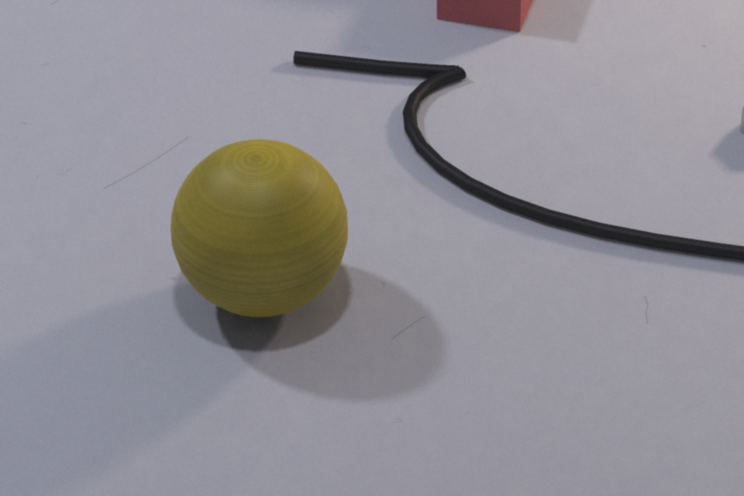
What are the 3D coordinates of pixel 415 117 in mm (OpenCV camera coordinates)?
(19, -59, 1165)

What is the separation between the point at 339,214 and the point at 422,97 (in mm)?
151

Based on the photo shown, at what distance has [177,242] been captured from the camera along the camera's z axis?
3.422ft

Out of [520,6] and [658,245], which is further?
[520,6]

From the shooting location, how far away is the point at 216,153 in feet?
3.433

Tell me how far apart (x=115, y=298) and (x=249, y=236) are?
0.288ft

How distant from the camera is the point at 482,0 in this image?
121.8 cm

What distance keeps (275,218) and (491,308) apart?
0.109 metres

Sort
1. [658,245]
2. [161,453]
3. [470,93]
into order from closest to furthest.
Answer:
1. [161,453]
2. [658,245]
3. [470,93]

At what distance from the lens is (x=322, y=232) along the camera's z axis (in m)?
1.033

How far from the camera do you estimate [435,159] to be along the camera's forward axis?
44.92 inches

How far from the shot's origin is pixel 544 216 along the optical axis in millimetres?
1112

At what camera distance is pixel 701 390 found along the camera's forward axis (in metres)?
1.035

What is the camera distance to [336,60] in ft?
3.932

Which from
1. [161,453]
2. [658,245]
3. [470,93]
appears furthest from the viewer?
[470,93]

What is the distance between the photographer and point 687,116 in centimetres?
117.2

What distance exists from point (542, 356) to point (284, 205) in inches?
4.89

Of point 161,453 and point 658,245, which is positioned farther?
point 658,245

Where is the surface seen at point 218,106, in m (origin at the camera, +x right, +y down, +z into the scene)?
(-0.070, -0.065, 1.182)

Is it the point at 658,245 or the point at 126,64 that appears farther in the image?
the point at 126,64

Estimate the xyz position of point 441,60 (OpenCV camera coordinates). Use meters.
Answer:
(0.033, -0.088, 1.207)

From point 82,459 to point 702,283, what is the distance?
0.273 meters

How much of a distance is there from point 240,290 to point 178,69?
0.662 ft
